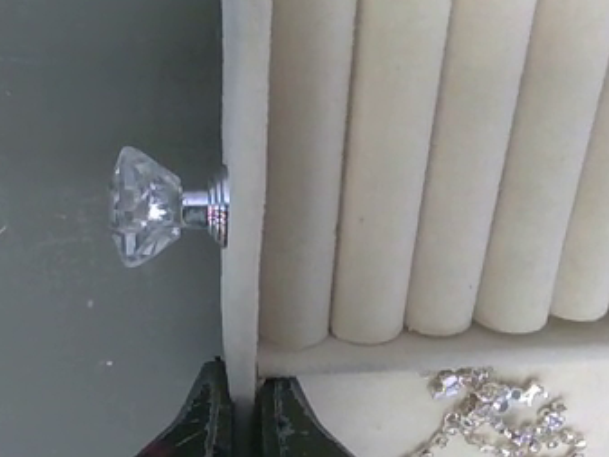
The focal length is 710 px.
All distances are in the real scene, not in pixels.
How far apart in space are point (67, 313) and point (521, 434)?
0.143 meters

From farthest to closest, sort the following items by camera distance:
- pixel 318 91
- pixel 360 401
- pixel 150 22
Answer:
pixel 360 401 → pixel 150 22 → pixel 318 91

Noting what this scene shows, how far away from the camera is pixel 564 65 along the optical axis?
0.161 metres

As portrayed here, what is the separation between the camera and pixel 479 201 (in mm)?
170

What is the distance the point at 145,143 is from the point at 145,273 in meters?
0.038

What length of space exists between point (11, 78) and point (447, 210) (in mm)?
108

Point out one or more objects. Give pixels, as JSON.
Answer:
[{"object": "silvery glittery chain", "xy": [490, 441]}, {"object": "crystal knob", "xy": [147, 205]}]

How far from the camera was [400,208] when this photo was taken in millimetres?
165

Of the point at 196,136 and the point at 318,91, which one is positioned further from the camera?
the point at 196,136

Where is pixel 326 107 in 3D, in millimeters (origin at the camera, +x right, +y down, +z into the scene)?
(4, -25, 152)

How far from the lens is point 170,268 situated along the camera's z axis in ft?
0.659

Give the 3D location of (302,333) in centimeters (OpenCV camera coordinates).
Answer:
(-0.1, 2.6, 17.2)

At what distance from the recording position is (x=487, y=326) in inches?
7.35

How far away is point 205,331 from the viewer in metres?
0.213

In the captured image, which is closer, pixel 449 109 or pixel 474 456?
pixel 449 109

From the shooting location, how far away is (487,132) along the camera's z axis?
6.42 inches

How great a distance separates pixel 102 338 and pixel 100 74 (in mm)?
77

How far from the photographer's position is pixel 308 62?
0.148 meters
